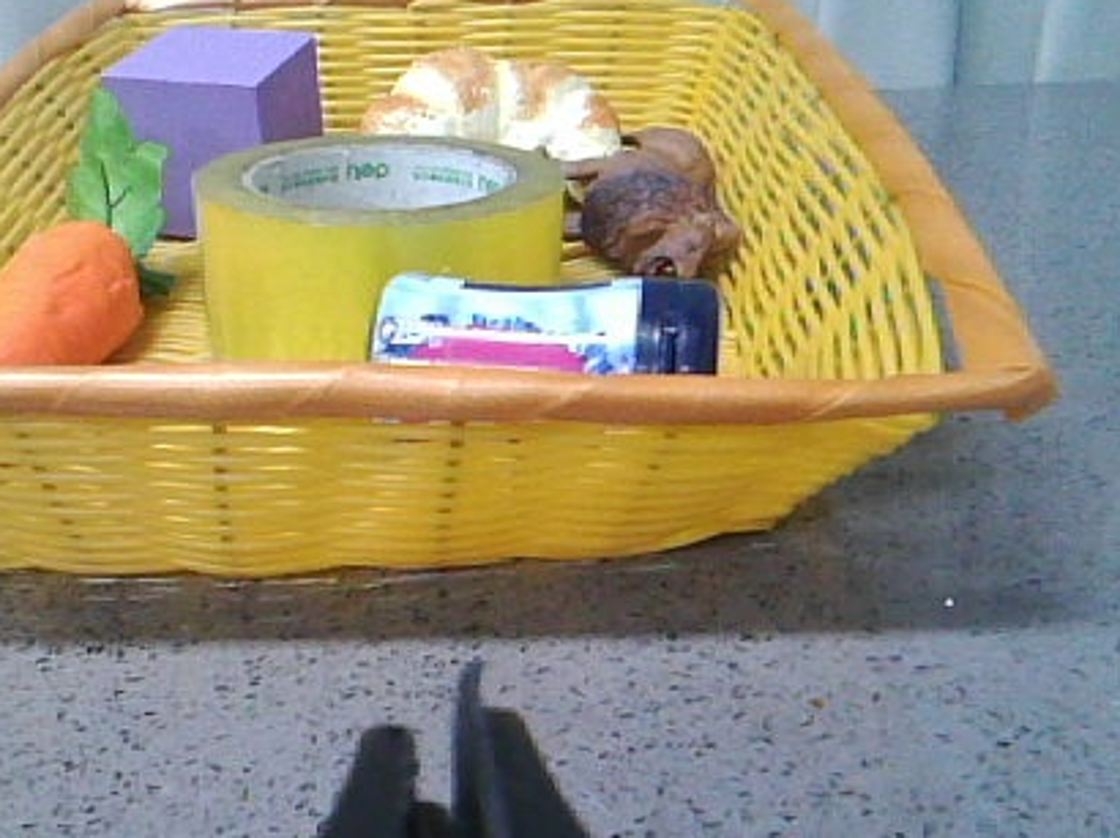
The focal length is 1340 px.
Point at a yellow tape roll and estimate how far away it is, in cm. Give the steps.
Location: (381, 244)
Endpoints: (200, 245), (561, 245)
Span in pixels = 561 − 200 = 361 px
Real span ≈ 10.2 cm
Depth = focal length × real span / span in pixels = 1340 × 10.2 / 361 = 37.9 cm
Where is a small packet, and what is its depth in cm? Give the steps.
Location: (542, 326)
Endpoints: (375, 321), (719, 329)
Span in pixels = √((719 − 375)² + (329 − 321)²) = 344 px
Real span ≈ 7.7 cm
Depth = focal length × real span / span in pixels = 1340 × 7.7 / 344 = 30.0 cm
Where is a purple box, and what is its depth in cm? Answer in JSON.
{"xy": [214, 105], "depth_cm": 46.7}
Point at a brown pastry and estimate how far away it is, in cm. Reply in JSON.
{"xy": [654, 208], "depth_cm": 43.5}
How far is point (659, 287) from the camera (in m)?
0.303
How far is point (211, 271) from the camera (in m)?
0.385
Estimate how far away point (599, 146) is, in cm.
48.0
